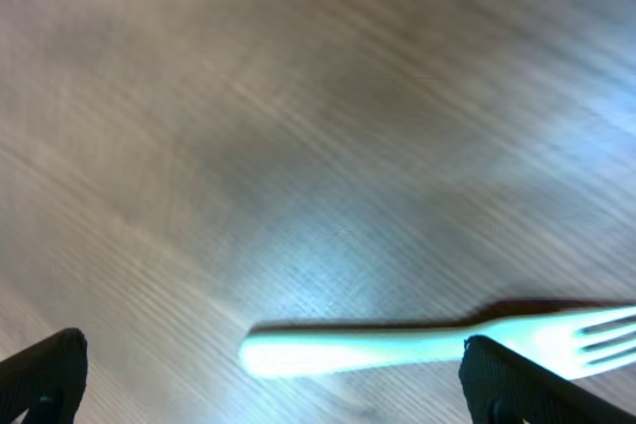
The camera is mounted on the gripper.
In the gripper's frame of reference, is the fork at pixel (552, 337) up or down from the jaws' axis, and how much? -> 2.7 cm down
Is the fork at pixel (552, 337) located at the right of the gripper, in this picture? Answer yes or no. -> yes
